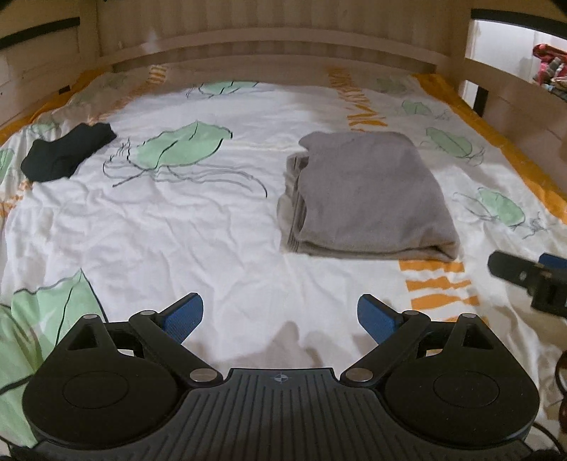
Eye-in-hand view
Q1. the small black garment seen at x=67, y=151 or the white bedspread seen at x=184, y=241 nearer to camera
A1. the white bedspread

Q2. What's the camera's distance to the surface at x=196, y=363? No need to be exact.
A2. ~7 centimetres

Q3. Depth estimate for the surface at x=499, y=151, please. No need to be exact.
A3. ~47 centimetres

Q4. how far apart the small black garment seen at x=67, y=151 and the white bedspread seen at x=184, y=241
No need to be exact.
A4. ~46 centimetres

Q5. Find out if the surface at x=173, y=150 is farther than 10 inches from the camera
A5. yes

